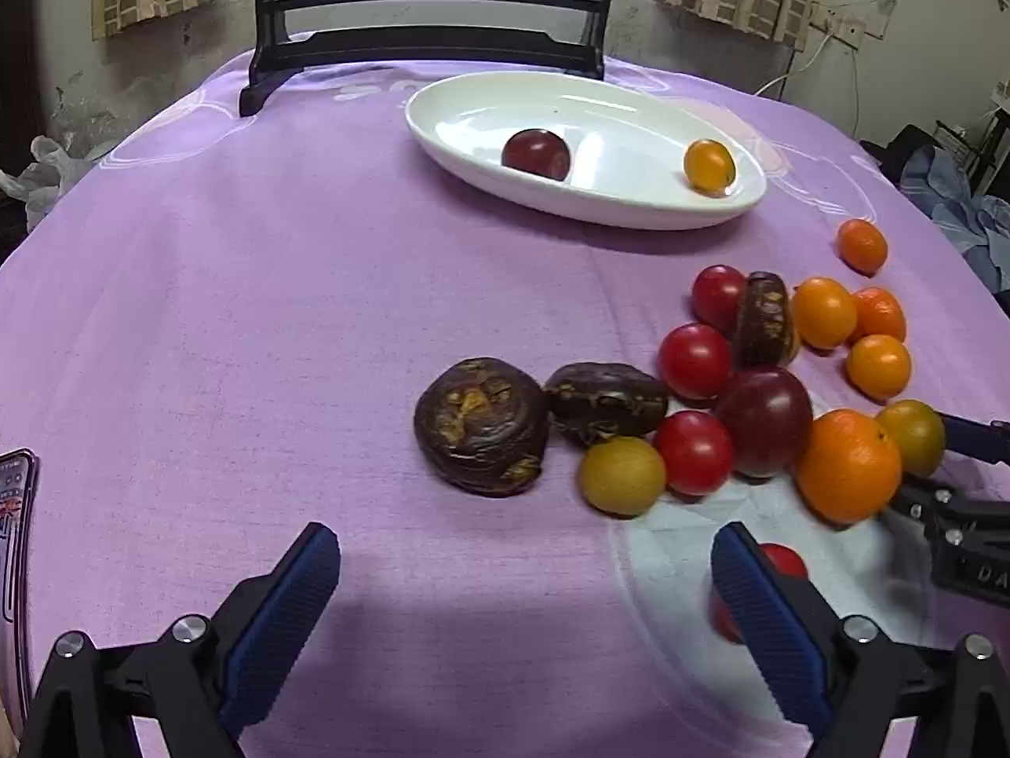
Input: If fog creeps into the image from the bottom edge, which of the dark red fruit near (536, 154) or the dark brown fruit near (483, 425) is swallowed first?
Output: the dark brown fruit
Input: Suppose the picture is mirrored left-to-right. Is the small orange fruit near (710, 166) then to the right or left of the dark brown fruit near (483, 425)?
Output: left
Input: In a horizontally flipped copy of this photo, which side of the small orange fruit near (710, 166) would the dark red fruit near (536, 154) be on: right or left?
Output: right
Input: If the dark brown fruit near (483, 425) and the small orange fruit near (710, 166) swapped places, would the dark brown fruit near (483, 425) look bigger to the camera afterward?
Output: no
